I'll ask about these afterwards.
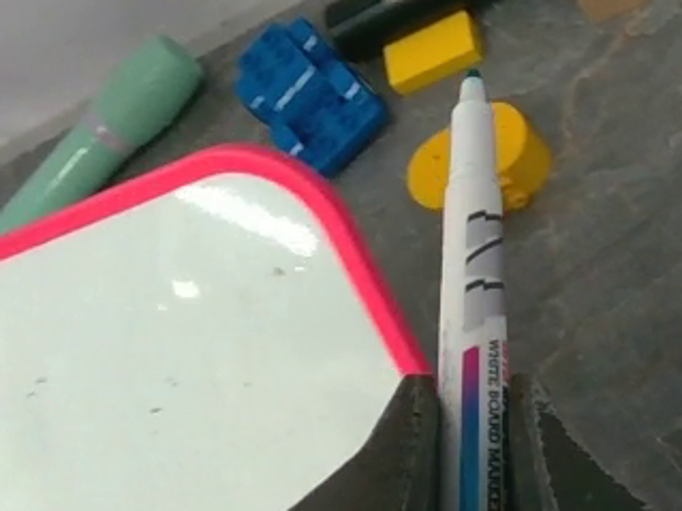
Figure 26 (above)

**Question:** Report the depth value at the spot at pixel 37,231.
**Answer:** That's 24.1 centimeters.

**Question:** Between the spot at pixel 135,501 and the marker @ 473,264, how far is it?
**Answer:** Roughly 15.5 centimeters in a straight line.

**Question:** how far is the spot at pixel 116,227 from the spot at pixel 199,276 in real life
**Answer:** Close to 2.3 centimeters.

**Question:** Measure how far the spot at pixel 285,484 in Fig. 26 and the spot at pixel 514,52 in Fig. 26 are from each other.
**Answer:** About 29.9 centimeters apart.

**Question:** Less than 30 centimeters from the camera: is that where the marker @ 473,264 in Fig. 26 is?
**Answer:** yep

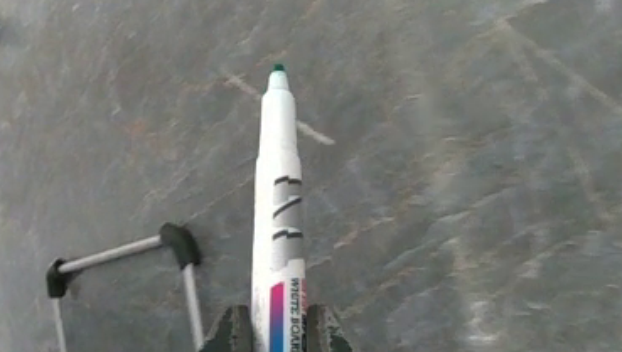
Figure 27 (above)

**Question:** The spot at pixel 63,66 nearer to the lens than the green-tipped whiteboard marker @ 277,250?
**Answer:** nope

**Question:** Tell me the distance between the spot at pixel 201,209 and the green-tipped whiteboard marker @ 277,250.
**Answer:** Close to 18.2 centimeters.

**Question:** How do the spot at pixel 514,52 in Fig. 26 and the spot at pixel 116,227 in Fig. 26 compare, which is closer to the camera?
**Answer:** Going with the spot at pixel 116,227 in Fig. 26.

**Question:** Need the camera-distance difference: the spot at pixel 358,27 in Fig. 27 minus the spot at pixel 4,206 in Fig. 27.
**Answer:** I'd say -24.8 centimeters.

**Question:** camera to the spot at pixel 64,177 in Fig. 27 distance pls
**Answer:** It's about 41.9 centimeters away.

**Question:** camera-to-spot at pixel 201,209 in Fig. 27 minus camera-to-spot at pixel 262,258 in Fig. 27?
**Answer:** Around 17.7 centimeters deeper.

